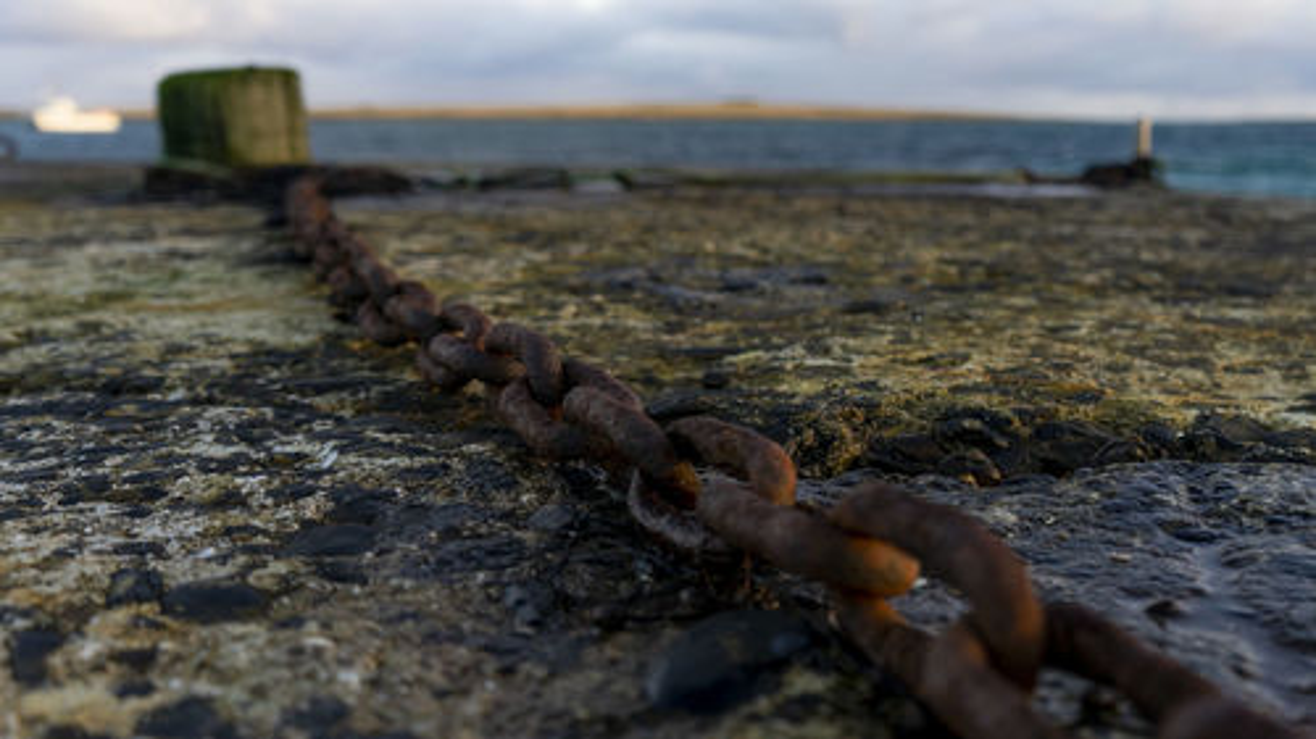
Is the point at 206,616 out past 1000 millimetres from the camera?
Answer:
no
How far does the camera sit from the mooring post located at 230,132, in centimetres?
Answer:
348.8 centimetres
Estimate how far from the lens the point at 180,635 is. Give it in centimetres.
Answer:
57.5 centimetres
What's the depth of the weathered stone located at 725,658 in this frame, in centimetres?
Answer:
55.0 centimetres
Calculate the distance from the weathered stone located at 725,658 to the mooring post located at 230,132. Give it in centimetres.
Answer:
323.1 centimetres
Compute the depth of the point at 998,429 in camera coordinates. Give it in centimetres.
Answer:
83.7 centimetres
